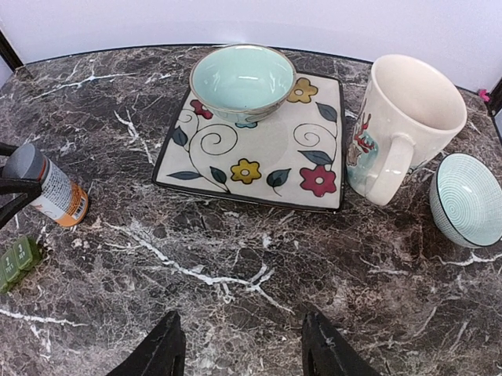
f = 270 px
Are you pointing at the square flowered plate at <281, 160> closely enough that the miss is under 2 centimeters? True or false? -> False
How would the gripper need to translate, in its own coordinates, for its tips to touch the cream mug? -> 17.2 centimeters to the right, then 6.0 centimeters up, then 17.8 centimeters forward
distance from camera to the pale green bowl at <466, 191>? -> 25.2 centimeters
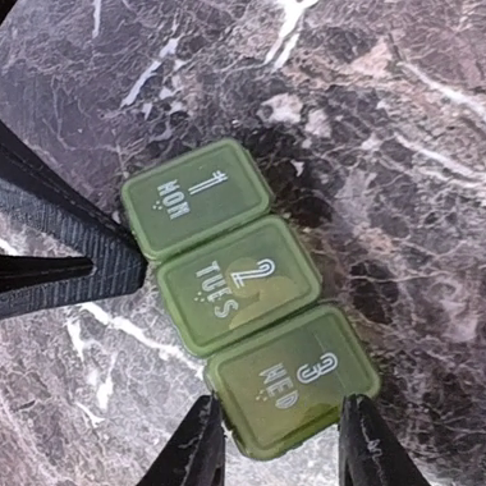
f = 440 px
How would the gripper need to translate, in its own coordinates, for its tips to touch the green pill box at <282, 384>? -> 0.1 centimeters to the left, then 0.4 centimeters up, then 0.7 centimeters forward
